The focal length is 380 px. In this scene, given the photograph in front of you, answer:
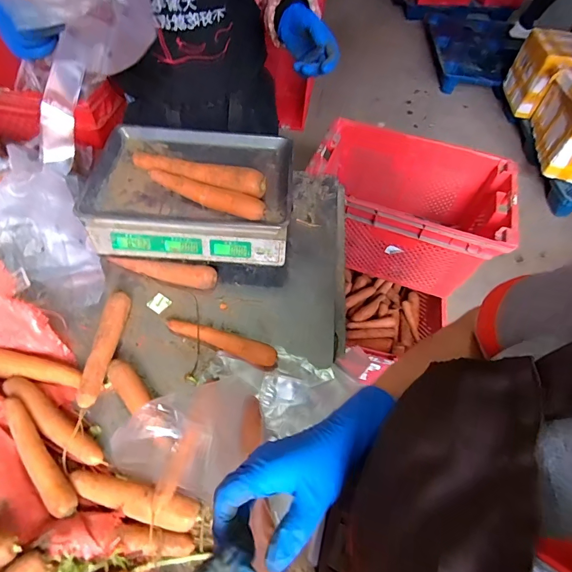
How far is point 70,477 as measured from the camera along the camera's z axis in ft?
1.511

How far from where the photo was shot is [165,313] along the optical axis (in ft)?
2.057

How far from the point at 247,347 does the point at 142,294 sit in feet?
0.728

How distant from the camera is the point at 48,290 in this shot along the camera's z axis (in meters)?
0.638

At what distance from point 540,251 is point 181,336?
6.471 ft

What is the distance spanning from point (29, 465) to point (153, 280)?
12.42 inches

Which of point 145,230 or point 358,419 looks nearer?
point 358,419

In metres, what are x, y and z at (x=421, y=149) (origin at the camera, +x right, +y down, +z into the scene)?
(0.464, -0.466, 1.285)

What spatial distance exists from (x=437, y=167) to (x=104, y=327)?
3.924 feet

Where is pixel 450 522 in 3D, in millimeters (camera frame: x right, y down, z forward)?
(84, 121, 193)

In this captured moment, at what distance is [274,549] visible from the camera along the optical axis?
266 millimetres

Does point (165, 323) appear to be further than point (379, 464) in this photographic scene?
Yes

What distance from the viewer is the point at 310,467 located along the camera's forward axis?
0.975 ft

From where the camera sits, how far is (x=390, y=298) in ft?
4.892

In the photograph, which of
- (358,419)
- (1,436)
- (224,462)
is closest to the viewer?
(358,419)

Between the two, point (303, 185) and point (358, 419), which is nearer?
point (358, 419)

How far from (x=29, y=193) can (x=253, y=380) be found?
478 mm

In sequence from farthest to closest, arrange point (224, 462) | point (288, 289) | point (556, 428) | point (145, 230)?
point (288, 289) > point (145, 230) > point (224, 462) > point (556, 428)

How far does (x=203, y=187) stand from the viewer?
60.5 centimetres

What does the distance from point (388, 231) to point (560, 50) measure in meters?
1.992

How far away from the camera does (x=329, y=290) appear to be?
69.8cm

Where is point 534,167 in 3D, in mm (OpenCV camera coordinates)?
(1411, -674, 2134)

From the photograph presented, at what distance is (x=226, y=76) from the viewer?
0.754m
